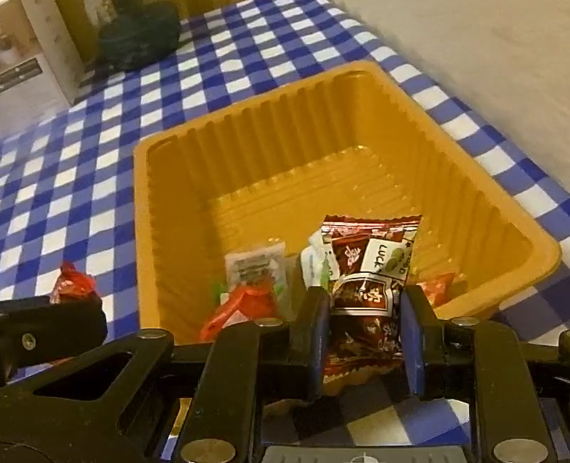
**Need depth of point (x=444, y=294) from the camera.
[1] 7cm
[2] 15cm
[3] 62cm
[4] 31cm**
[4] 31cm

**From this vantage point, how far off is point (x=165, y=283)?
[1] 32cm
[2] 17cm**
[1] 32cm

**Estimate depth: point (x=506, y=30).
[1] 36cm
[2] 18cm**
[1] 36cm

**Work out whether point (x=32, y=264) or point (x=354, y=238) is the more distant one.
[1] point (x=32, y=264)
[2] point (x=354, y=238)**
[1] point (x=32, y=264)

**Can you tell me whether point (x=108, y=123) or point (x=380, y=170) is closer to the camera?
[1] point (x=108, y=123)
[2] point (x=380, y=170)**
[2] point (x=380, y=170)

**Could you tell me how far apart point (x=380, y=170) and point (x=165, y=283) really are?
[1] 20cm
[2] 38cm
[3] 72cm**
[1] 20cm

